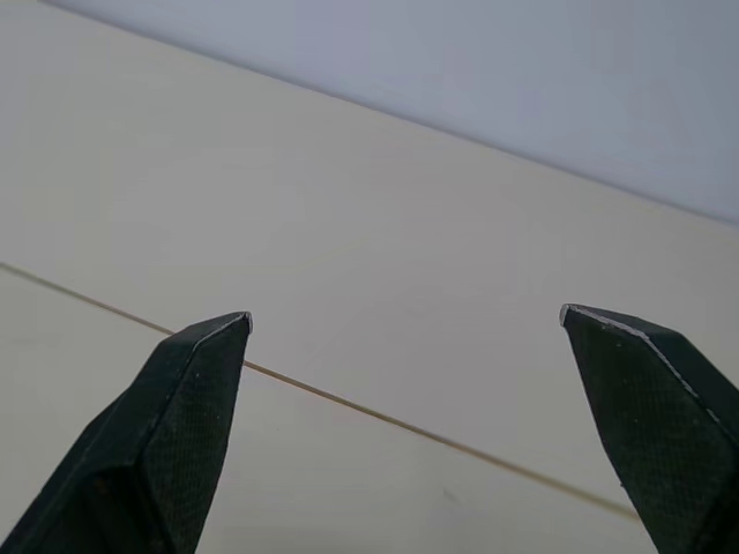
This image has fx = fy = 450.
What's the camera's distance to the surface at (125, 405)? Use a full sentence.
The photo places the surface at (125, 405) at a depth of 2.5 in.
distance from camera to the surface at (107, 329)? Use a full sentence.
The camera sees the surface at (107, 329) at a depth of 7.9 in.
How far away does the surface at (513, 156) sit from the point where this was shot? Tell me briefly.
The depth of the surface at (513, 156) is 19.3 in.
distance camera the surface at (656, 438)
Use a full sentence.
The estimated depth of the surface at (656, 438) from the camera is 2.7 in.
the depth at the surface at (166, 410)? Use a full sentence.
From the viewpoint of this photo, the surface at (166, 410) is 2.5 in away.
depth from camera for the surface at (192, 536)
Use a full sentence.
In camera coordinates, the surface at (192, 536) has a depth of 2.7 in.
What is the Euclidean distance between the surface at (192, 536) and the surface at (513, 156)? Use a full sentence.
The direct distance between the surface at (192, 536) and the surface at (513, 156) works out to 19.3 in.
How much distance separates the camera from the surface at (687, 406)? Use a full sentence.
The distance from the camera to the surface at (687, 406) is 2.5 in.
